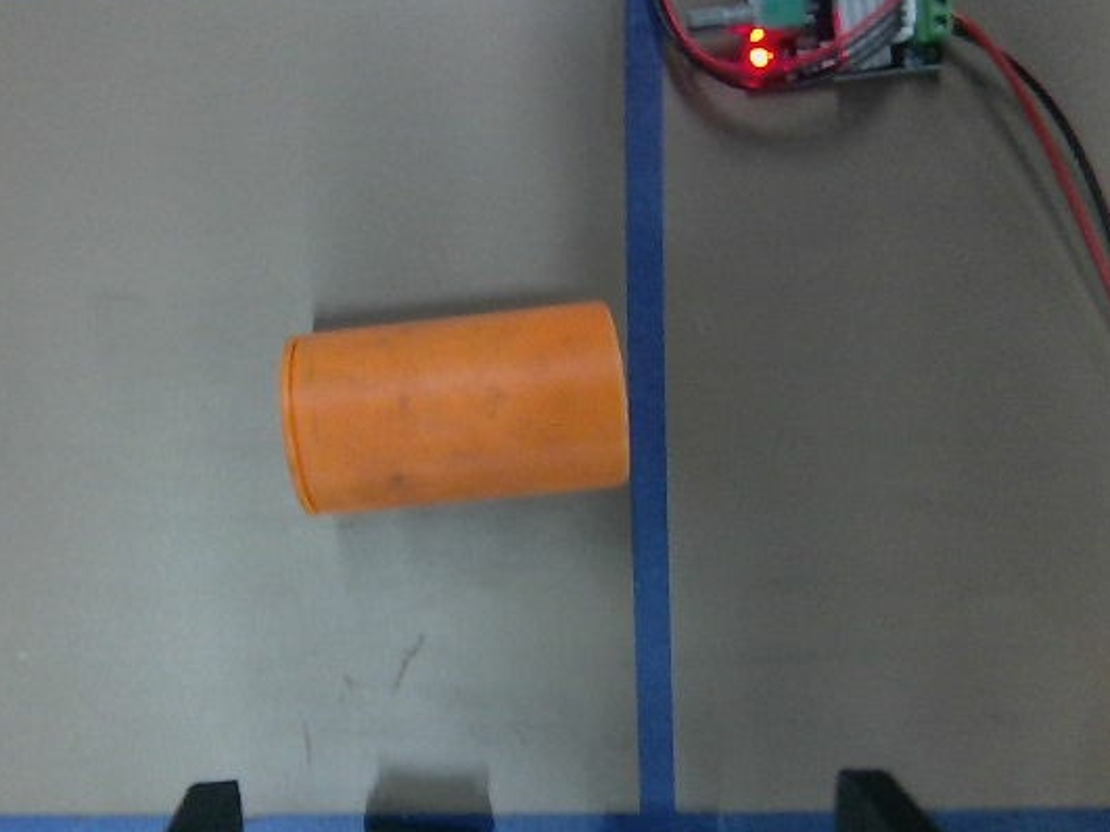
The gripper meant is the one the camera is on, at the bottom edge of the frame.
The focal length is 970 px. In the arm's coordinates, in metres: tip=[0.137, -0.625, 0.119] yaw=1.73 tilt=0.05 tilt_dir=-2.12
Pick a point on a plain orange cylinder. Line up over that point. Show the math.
Plain orange cylinder: at (502, 404)
Where the gripper would land: (517, 621)
Error right in the picture ≈ -0.003 m
Error up in the picture ≈ 0.063 m
Picture right, in the arm's axes = (cos(yaw), sin(yaw)) = (cos(1.73), sin(1.73)) = (-0.159, 0.987)
Picture up, in the arm's axes = (-sin(yaw), cos(yaw)) = (-0.987, -0.159)
Move = error right * picture right + error up * picture up = -0.003 * (-0.159, 0.987) + 0.063 * (-0.987, -0.159) = (-0.062, -0.013) m
Target = tip + move = (0.137, -0.625) + (-0.062, -0.013) = (0.075, -0.638) m
Length of the move = sqrt((-0.062)^2 + (-0.013)^2) = 0.063 m
Already lined up (within 0.02 m)? 0.063 >= 0.02, so no
